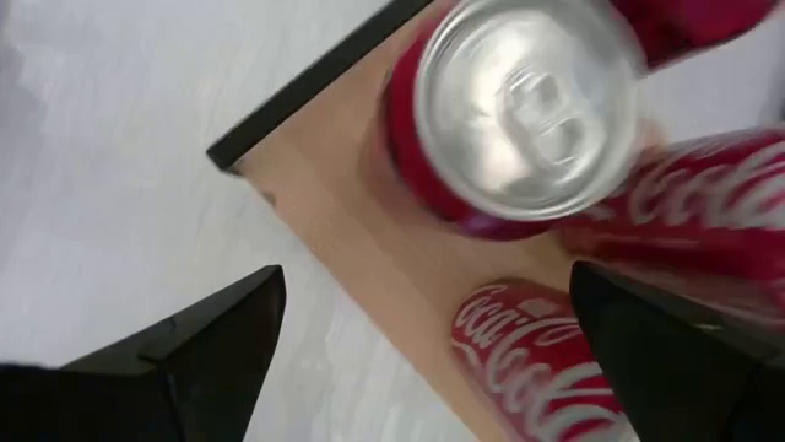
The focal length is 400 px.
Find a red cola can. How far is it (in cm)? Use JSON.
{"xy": [685, 227], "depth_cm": 13.5}
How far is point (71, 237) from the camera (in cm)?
32.4
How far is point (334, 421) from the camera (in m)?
0.355
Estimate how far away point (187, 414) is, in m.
0.062
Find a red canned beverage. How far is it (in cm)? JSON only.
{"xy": [510, 92], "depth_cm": 8.8}
